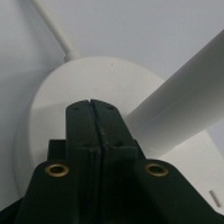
Q: Between point x=142, y=129 and point x=146, y=59, which is nearer the lens?
A: point x=142, y=129
Q: Compare point x=7, y=9 with point x=152, y=160: which one is closer to the camera?
A: point x=152, y=160
Q: How far is point x=96, y=211 from where the picture was taken? Measure in millimeters.
A: 80 mm
Q: What distance separates point x=127, y=121 from the camera? Measure in millimeters.
A: 103 mm
Q: Estimate how far from the lens point x=136, y=17 is. Measure in millimeters.
A: 241 mm
